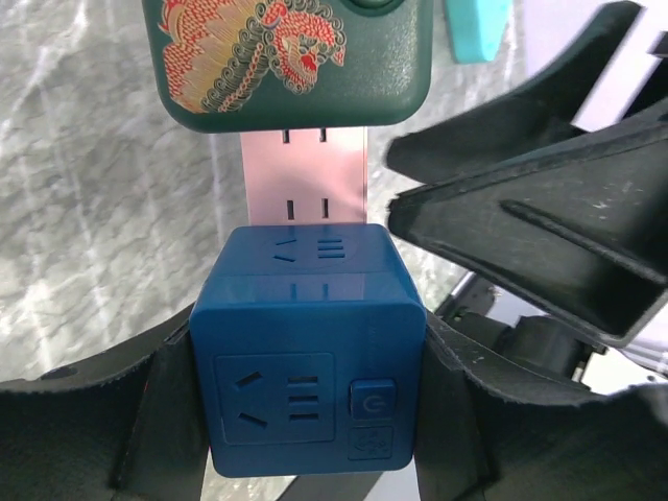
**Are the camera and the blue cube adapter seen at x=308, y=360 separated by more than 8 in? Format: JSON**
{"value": false}

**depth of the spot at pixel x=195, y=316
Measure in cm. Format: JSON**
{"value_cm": 9.7}

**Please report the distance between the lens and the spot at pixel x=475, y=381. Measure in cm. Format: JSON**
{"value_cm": 7.0}

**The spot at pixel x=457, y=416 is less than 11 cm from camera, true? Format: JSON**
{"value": true}

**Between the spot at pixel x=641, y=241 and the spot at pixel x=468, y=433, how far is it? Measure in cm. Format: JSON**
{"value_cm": 8.7}

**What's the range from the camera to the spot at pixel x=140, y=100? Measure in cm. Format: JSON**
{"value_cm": 20.8}

